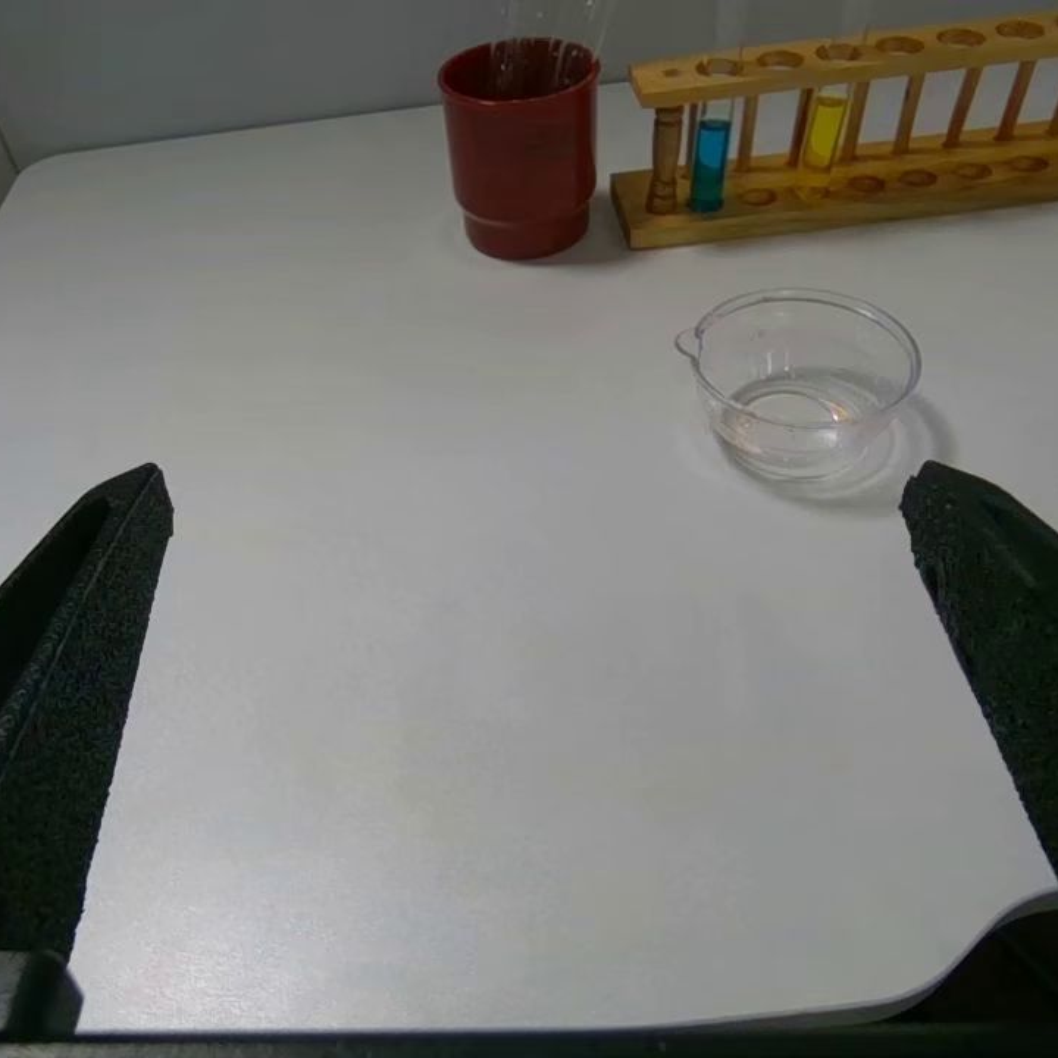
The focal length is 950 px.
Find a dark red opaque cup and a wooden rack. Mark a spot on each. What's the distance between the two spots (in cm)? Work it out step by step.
Dark red opaque cup: at (519, 137), depth ≈ 46.3 cm
Wooden rack: at (1016, 163), depth ≈ 50.0 cm
Offset across the image ≈ 26.7 cm
Depth offset = 50.0 - 46.3 = 3.7 cm
Straight-line distance = √(offset across the image² + depth offset²) = √(26.7² + 3.7²) = 27.0 cm
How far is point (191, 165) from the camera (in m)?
0.629
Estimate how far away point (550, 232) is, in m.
0.504
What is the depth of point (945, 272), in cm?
46.4
